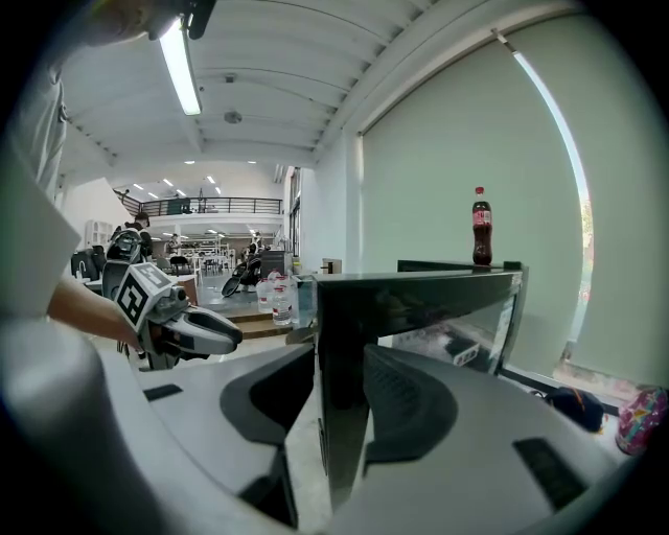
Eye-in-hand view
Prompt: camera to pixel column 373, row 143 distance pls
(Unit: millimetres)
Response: Around 1438 millimetres.

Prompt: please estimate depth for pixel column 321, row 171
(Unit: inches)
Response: Around 90.5 inches.

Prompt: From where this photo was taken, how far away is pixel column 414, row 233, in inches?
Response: Around 44.6 inches.

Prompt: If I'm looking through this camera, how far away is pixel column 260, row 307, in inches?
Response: Around 86.5 inches.

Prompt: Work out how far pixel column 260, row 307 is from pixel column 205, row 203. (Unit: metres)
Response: Around 6.976 metres.

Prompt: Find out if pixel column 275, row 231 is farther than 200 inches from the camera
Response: Yep.

